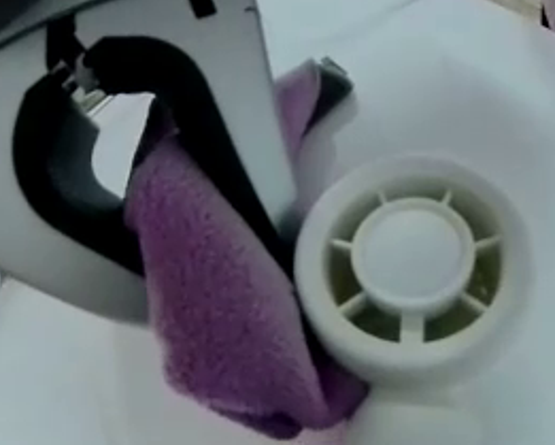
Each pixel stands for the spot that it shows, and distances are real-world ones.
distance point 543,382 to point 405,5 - 287 millimeters
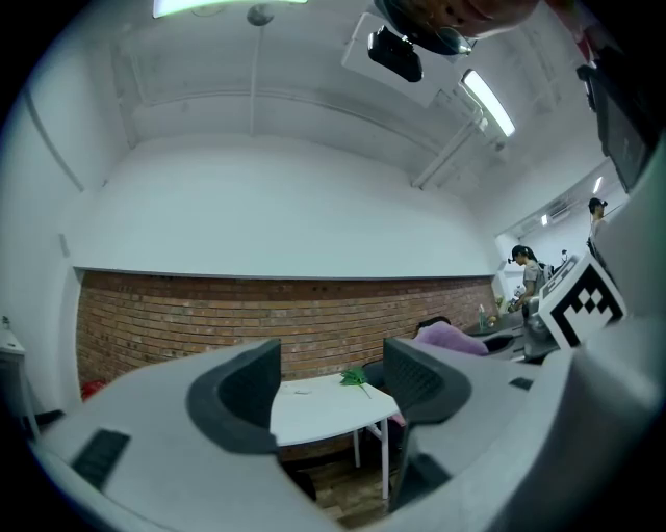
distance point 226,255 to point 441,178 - 3043 millimeters
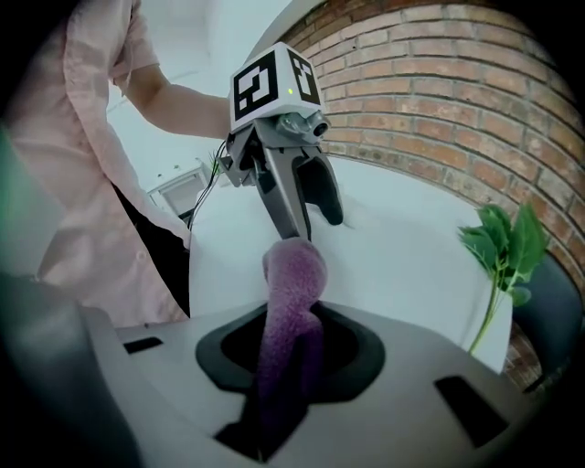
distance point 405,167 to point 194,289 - 590 millimeters
